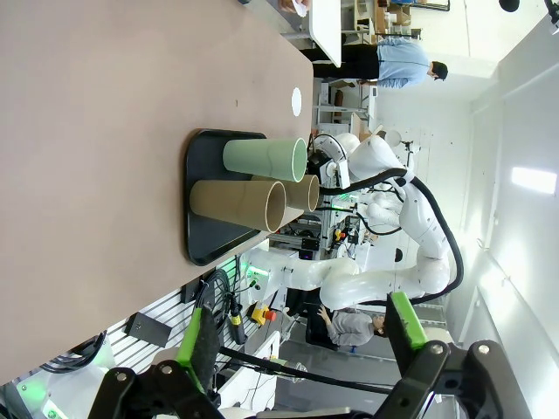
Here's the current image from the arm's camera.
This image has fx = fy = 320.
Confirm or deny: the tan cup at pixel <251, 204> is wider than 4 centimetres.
Yes.

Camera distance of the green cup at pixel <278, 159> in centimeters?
58.4 centimetres.

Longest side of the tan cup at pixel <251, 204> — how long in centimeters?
17.0 centimetres.

